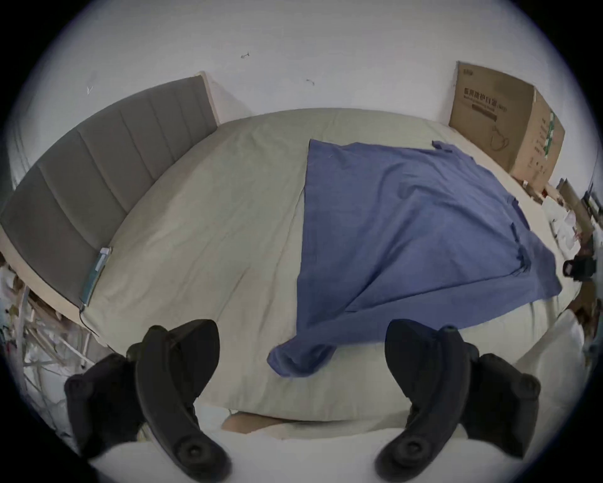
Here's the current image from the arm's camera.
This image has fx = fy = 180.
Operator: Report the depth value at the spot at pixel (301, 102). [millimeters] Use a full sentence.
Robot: Measured from the camera, the spot at pixel (301, 102) is 808 millimeters away.
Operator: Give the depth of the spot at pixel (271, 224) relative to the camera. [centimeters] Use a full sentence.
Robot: Seen from the camera, the spot at pixel (271, 224) lies at a depth of 26.7 centimeters.
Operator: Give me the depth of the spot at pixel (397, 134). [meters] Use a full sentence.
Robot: The spot at pixel (397, 134) has a depth from the camera of 0.501 meters.
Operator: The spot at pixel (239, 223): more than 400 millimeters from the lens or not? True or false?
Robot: false
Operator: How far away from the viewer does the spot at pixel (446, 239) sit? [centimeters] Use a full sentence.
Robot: Along the camera's viewing axis, the spot at pixel (446, 239) is 21.7 centimeters out.
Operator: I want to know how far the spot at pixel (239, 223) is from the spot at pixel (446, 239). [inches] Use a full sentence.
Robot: The estimated distance from the spot at pixel (446, 239) to the spot at pixel (239, 223) is 13.0 inches.
